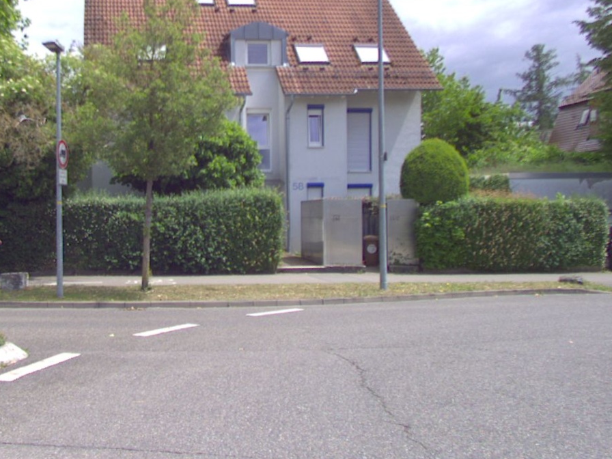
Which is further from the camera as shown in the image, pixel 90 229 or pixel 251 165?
pixel 251 165

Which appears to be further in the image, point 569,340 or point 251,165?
point 251,165

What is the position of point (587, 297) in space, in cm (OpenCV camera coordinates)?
(622, 150, 1730)

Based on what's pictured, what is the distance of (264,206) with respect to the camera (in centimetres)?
1949

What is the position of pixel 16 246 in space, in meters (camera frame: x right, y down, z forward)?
(-7.82, 0.47, 17.44)

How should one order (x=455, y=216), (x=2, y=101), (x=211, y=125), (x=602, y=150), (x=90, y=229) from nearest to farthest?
(x=211, y=125), (x=2, y=101), (x=90, y=229), (x=455, y=216), (x=602, y=150)

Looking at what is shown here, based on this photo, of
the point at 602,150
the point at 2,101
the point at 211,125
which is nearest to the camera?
the point at 211,125

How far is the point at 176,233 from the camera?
18.6 meters

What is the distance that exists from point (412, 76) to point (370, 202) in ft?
19.5

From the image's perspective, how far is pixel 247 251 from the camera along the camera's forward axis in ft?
63.4

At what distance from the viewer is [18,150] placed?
1608cm

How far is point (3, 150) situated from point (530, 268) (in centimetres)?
1550

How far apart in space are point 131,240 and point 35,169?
323 centimetres

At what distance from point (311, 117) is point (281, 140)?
1436 mm

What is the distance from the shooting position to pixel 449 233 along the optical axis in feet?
68.9

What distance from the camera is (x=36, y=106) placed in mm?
17464

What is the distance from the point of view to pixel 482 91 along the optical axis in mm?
42901

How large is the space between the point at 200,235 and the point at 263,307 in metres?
5.60

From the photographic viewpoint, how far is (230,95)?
13.8 m

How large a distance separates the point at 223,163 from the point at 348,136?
288 inches

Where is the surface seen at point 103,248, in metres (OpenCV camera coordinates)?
(-5.61, 0.53, 18.35)

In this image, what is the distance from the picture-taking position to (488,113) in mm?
41719
